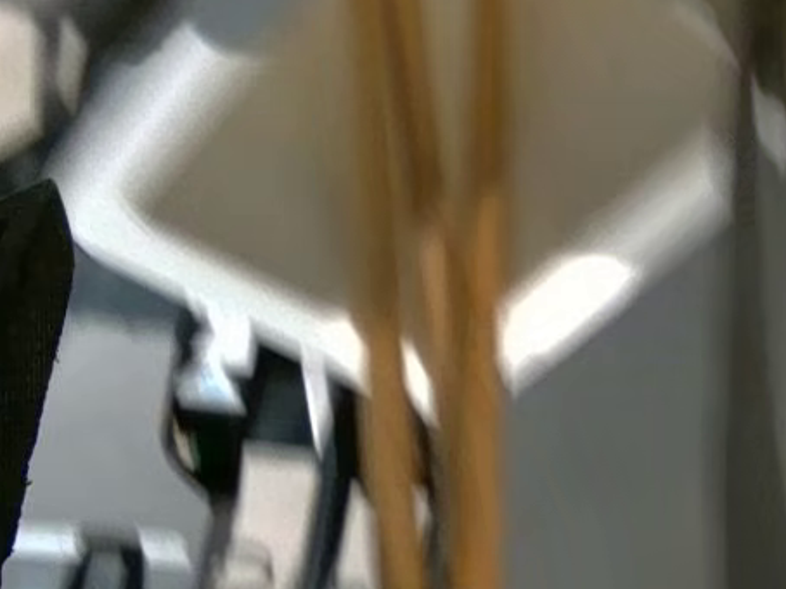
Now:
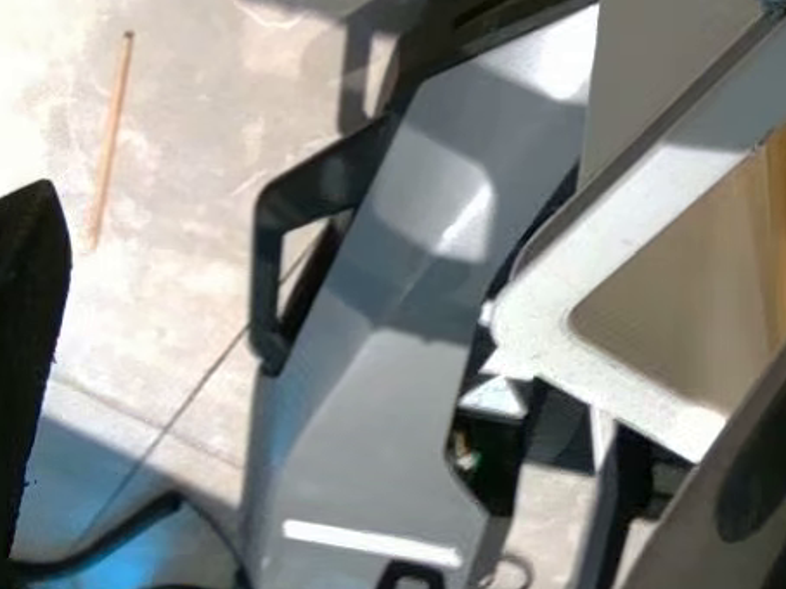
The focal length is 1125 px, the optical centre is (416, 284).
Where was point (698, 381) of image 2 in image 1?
[289, 276]
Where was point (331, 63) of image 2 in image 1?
[24, 59]
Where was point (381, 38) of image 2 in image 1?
[75, 33]
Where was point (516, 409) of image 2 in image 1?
[236, 402]
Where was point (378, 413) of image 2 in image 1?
[89, 410]
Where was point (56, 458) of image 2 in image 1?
out of view
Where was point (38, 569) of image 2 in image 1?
out of view
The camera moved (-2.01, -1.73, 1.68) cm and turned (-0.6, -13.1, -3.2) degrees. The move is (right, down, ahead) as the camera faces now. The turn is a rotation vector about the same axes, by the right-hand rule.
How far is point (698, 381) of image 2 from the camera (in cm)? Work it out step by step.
In image 1: (289, 276)
Lens distortion: small
Without the rotation = (289, 276) rotated by (0.6, 13.1, 3.2) degrees = (548, 264)
Shift in x = 548 - 698 = -150 px
Pixels from centre = 548 - 416 = 132 px
Depth = (focal length * move right - pixels from centre * move ahead) / shift = (1125 * (-2.01) - 132 * 1.68) / (-150) = (-2261.25 - 221.76) / (-150) = -2483.01 / (-150) = 16.6 cm
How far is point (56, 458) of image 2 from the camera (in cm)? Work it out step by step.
In image 1: out of view, so can't triangulate
Estimated depth ~ 129.0 cm
